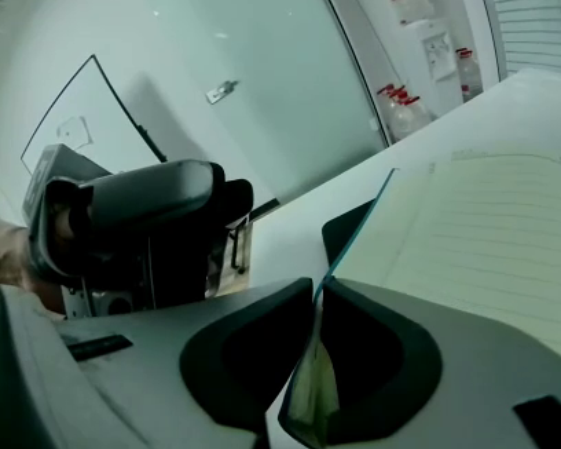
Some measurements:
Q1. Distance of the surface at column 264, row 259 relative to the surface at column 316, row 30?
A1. roughly 124.5cm

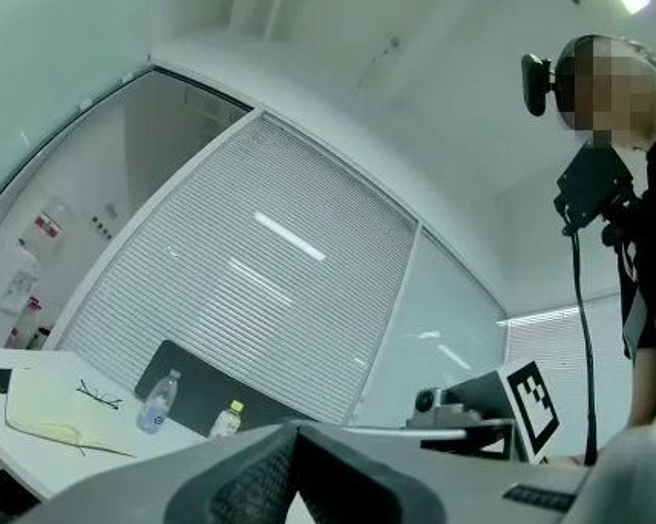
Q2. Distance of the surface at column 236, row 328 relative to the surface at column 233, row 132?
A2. roughly 107.3cm

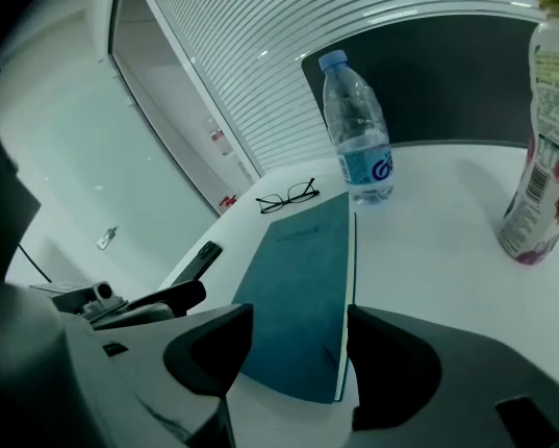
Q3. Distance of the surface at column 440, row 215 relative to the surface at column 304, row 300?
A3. roughly 18.3cm

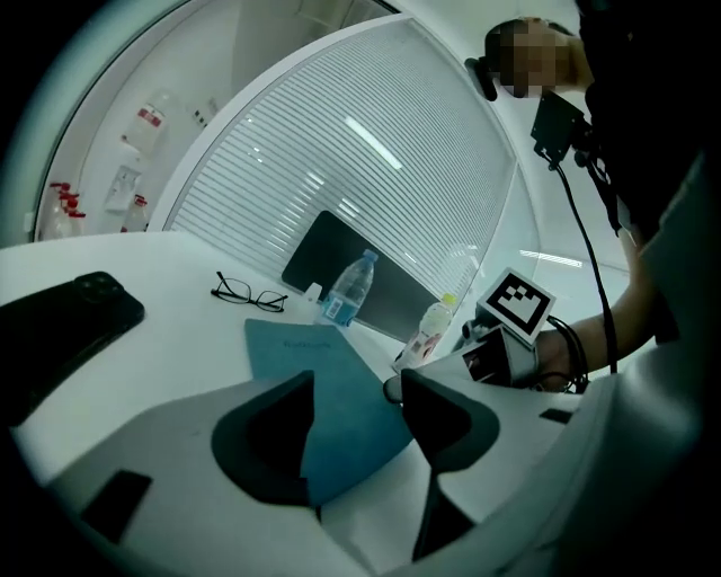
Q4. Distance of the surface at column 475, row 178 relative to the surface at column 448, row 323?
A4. roughly 85.9cm

